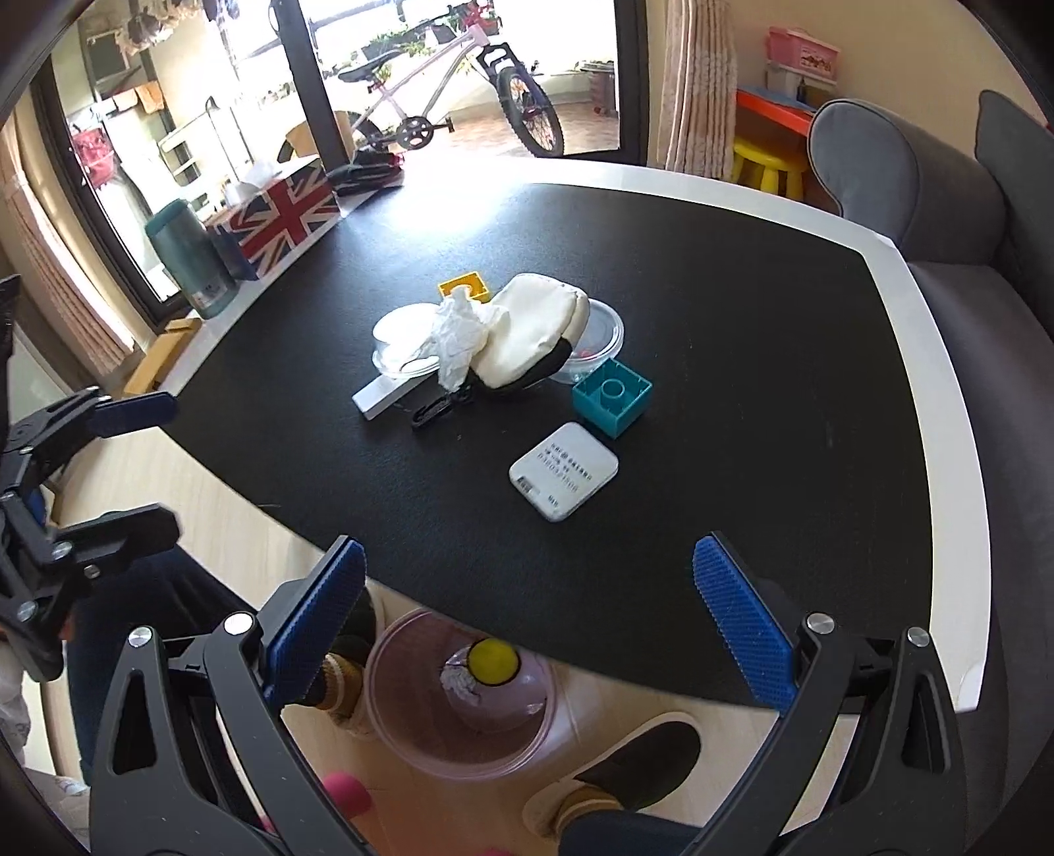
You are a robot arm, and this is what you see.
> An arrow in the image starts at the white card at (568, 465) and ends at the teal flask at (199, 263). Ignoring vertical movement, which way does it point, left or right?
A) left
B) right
A
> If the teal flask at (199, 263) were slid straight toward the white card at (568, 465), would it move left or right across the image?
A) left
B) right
B
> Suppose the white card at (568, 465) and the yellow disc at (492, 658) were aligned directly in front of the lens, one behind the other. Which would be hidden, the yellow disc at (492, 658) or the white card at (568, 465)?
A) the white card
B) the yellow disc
B
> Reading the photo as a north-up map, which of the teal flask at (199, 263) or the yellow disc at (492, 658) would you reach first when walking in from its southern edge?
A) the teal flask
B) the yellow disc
B
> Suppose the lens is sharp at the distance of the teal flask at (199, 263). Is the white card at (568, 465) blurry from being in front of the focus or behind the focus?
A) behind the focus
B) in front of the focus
B
